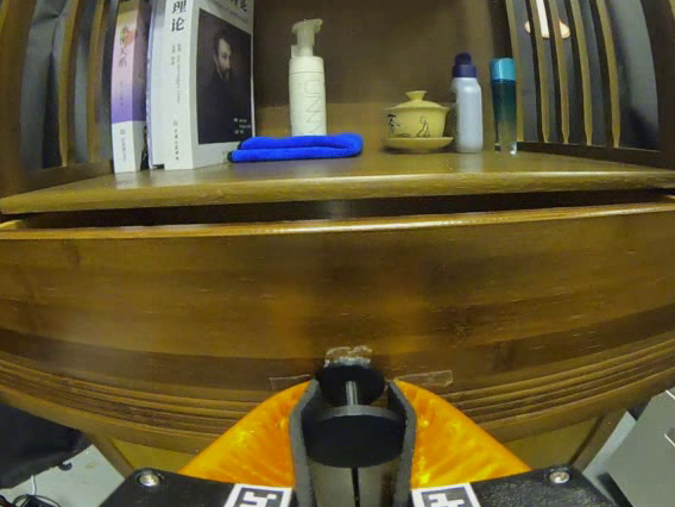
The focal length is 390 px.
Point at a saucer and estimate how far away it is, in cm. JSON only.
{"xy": [418, 145], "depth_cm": 43.5}
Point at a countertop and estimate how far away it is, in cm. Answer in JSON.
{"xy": [342, 182], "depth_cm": 21.7}
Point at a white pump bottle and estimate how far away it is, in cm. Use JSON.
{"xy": [307, 80], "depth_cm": 42.6}
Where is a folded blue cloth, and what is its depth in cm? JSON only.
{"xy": [296, 148], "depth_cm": 40.3}
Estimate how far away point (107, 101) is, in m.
0.355
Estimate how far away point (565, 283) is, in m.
0.141
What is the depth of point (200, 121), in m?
0.359
